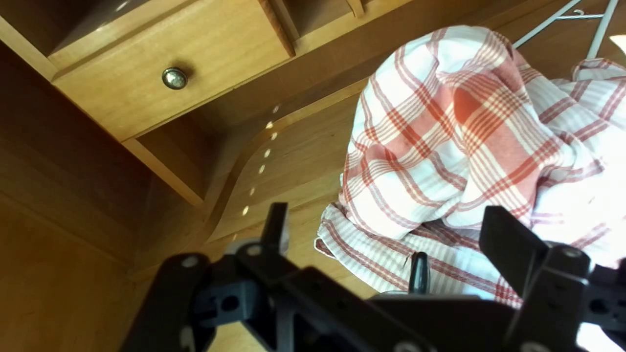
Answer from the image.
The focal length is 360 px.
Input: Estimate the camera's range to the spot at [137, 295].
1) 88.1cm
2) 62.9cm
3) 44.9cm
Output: 3
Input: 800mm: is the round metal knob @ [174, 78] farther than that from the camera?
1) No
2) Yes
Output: 1
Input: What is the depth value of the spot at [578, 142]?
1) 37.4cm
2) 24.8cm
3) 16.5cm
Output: 2
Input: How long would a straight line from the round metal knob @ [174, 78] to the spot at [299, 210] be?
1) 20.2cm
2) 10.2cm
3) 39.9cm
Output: 1
